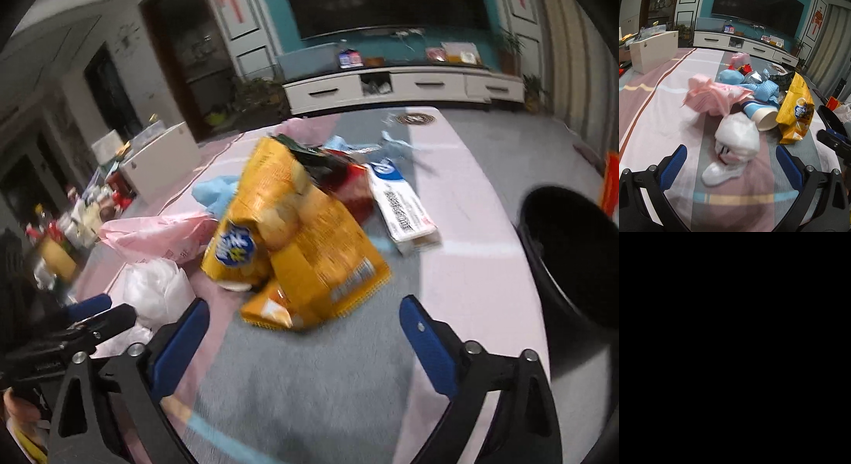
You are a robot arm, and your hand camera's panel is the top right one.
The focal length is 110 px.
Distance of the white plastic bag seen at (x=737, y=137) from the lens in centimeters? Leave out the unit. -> 11.7
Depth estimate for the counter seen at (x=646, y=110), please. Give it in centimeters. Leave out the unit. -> 17.2
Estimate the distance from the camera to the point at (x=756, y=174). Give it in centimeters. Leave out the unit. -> 15.2
